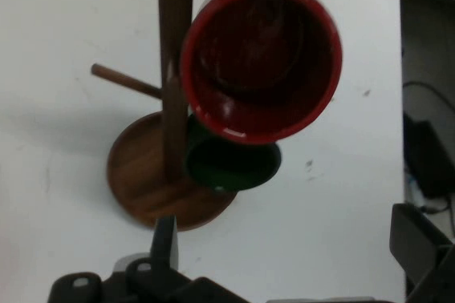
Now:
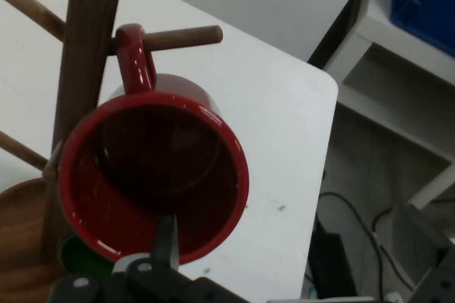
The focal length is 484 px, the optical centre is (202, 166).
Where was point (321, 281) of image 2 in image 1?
[418, 170]
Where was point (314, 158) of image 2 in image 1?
[388, 38]
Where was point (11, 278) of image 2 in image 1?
[149, 200]
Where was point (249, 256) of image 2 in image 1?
[346, 142]
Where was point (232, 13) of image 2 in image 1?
out of view
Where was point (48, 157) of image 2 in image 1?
[146, 99]
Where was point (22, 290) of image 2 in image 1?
[160, 207]
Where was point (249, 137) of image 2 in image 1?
hidden
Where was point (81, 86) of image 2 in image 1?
[177, 4]
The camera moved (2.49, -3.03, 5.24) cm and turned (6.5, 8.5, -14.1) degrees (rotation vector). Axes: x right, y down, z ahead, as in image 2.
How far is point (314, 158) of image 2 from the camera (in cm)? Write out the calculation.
Match in image 1: (388, 38)
Lens distortion: small
Without the rotation = (388, 38) rotated by (-6.5, -8.5, 14.1) degrees = (325, 137)
Disparity in y = 137 - 158 = -21 px
Pixels from centre = 137 - 166 = -29 px
Depth = (focal length * move down - pixels from centre * move ahead) / disparity = (484 * (-3.03) - (-29) * 5.24) / (-21) = (-1466.52 - (-151.96)) / (-21) = -1314.56 / (-21) = 62.6 cm
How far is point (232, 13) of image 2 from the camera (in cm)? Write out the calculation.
Match in image 1: out of view, so can't triangulate
Estimated depth: about 115.7 cm
